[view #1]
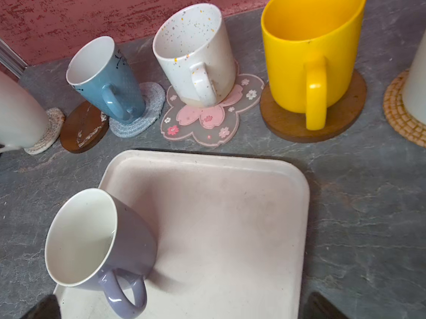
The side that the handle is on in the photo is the left.
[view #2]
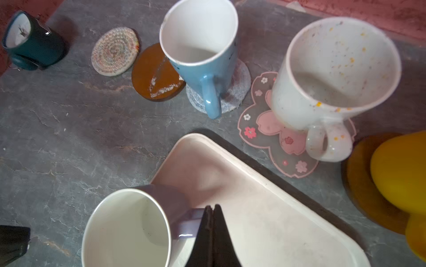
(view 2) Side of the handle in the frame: right.
